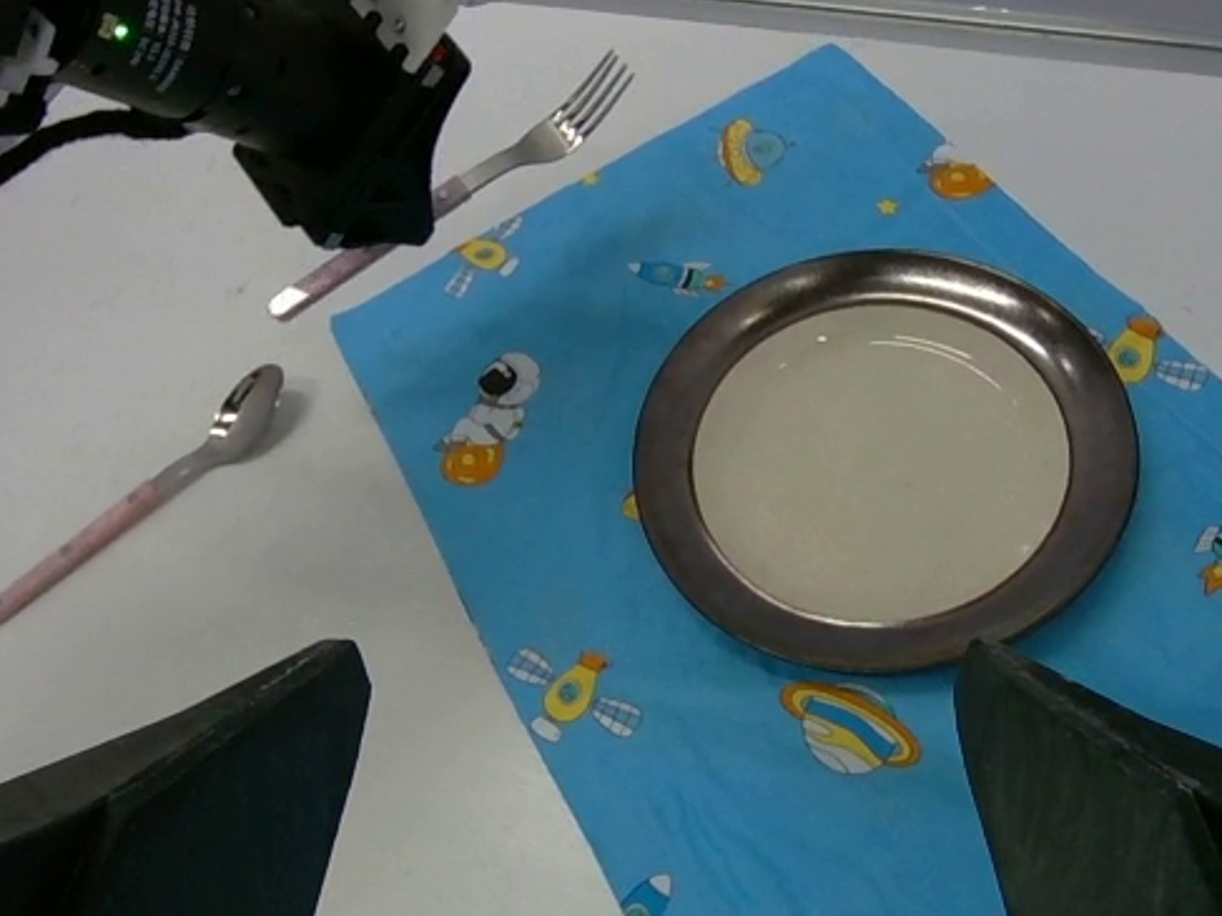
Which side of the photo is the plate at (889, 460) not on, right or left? Left
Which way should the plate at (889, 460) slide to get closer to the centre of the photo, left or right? Left
